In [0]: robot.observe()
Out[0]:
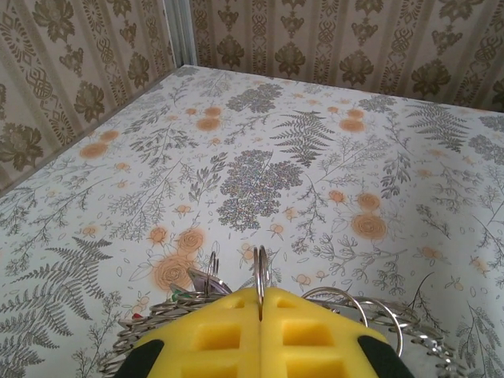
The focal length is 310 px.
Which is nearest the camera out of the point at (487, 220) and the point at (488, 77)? the point at (487, 220)
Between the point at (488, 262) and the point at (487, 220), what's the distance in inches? ~2.6 inches
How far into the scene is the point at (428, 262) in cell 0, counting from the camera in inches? ~12.6 inches
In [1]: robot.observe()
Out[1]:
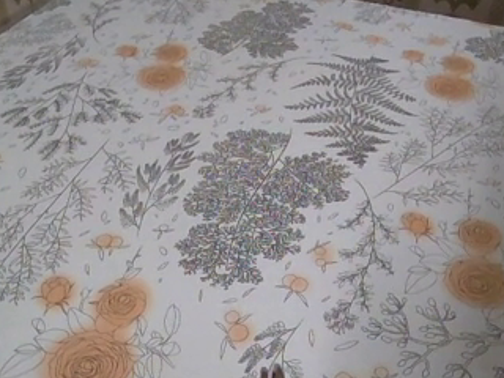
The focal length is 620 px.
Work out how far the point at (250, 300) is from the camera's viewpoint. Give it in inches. ~13.3 inches
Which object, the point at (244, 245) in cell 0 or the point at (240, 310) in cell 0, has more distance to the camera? the point at (244, 245) in cell 0
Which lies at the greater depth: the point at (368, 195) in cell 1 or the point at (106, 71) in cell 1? the point at (106, 71) in cell 1
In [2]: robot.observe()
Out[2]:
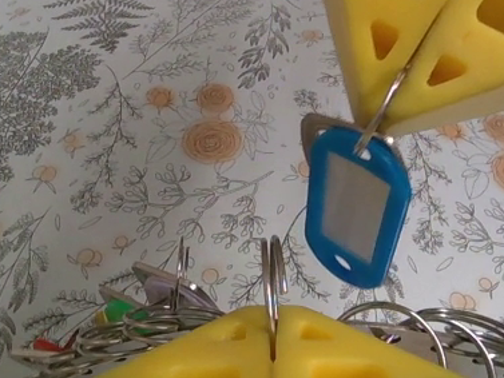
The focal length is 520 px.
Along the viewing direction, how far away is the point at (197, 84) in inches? ~14.8 inches
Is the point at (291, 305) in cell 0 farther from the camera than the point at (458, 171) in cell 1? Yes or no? no
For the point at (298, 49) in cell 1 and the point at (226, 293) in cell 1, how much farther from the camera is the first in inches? ~8.7 inches
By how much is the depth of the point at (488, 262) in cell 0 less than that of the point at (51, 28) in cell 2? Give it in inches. 3.7 inches
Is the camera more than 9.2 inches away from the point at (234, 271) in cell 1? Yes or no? yes
